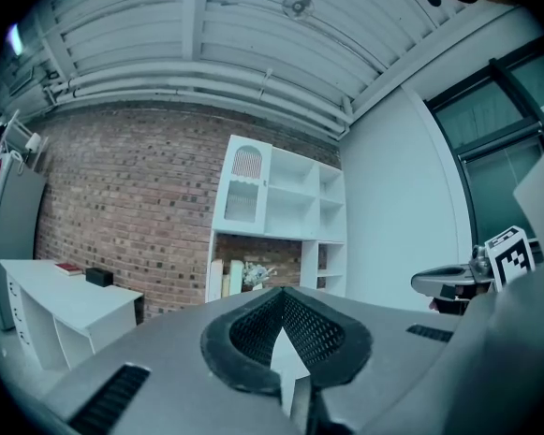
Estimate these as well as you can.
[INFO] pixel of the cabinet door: <242, 189>
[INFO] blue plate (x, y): blue plate not found
